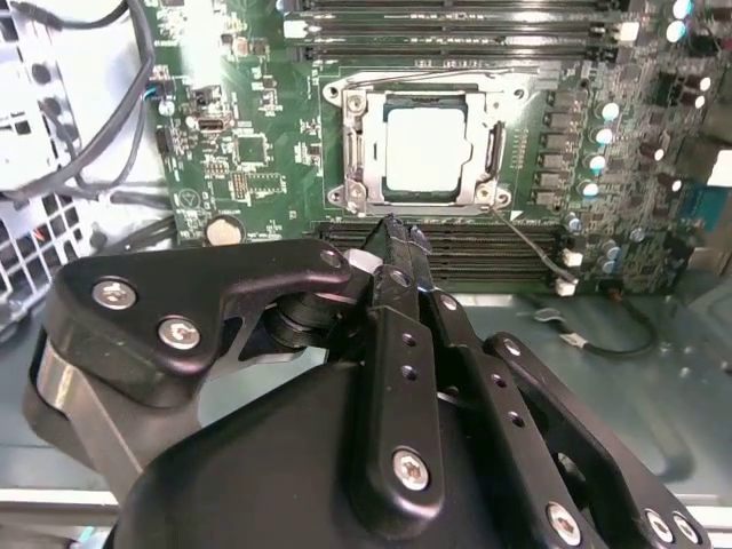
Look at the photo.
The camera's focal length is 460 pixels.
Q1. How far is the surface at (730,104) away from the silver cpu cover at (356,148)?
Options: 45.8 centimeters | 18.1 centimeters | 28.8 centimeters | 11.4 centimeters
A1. 18.1 centimeters

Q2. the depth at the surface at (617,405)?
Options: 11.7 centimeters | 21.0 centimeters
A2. 21.0 centimeters

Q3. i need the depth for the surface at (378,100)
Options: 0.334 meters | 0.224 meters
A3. 0.224 meters

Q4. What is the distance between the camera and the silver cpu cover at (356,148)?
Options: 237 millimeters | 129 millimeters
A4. 237 millimeters

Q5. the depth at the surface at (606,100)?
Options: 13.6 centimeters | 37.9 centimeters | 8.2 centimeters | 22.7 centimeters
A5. 22.7 centimeters

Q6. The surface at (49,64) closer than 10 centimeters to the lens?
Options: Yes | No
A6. No

